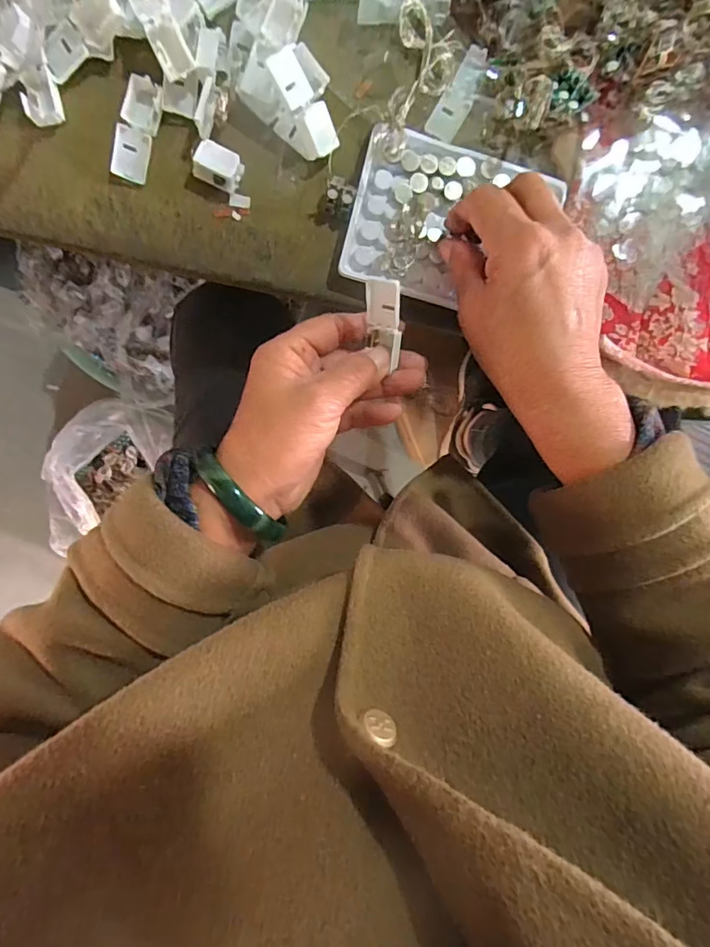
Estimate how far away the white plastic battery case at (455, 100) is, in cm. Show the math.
Edge pixels: (486, 50), (435, 138)
Real span ≈ 6.3 cm
Span in pixels = √((486 − 435)² + (138 − 50)²) = 102 px
Focal length ≈ 490 px
Distance from the camera = focal length × real span / span in pixels = 490 × 6.3 / 102 = 30.3 cm
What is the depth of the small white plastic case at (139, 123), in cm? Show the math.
Edge pixels: (148, 77), (123, 181)
Real span ≈ 6.4 cm
Span in pixels = √((148 − 123)² + (181 − 77)²) = 107 px
Distance from the camera = focal length × real span / span in pixels = 490 × 6.4 / 107 = 29.3 cm
